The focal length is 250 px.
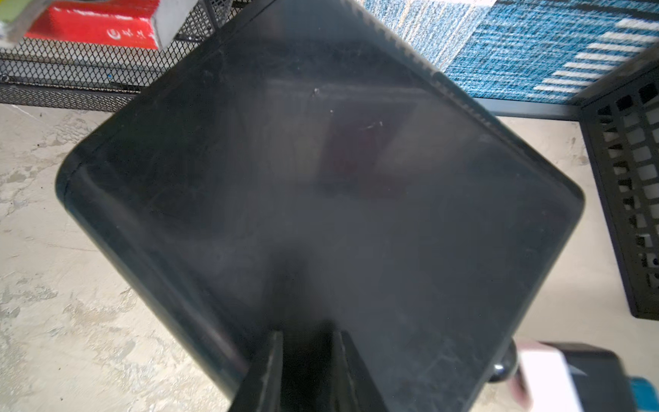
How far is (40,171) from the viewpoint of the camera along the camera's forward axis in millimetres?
254

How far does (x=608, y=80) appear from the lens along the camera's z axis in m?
0.36

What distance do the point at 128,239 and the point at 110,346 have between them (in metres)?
0.22

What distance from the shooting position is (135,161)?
4.04 inches

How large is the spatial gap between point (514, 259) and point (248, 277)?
4.91 inches

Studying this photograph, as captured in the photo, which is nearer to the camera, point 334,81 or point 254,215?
point 254,215

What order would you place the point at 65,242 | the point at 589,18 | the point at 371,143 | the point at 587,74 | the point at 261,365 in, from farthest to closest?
the point at 587,74 → the point at 589,18 → the point at 65,242 → the point at 371,143 → the point at 261,365

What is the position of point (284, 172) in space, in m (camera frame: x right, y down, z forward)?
(-0.021, -0.015, 0.117)

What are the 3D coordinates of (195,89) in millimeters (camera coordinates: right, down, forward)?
(-65, -52, 118)

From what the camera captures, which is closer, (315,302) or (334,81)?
(315,302)

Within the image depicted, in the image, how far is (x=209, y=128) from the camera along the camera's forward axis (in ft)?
0.38

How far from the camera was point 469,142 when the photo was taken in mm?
144

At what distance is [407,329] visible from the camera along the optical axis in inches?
4.16

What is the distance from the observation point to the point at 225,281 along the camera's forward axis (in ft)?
0.31

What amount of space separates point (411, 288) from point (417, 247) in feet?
0.06

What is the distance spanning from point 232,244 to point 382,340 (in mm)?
69

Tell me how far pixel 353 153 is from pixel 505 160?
86 millimetres

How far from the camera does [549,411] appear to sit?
0.16 metres

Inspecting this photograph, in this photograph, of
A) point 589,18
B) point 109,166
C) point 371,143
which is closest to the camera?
point 109,166

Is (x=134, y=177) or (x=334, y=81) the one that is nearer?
(x=134, y=177)

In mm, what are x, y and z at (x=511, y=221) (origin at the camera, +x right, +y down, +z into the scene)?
(92, 7, 135)

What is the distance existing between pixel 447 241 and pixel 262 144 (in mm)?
97

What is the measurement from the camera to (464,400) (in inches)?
4.01
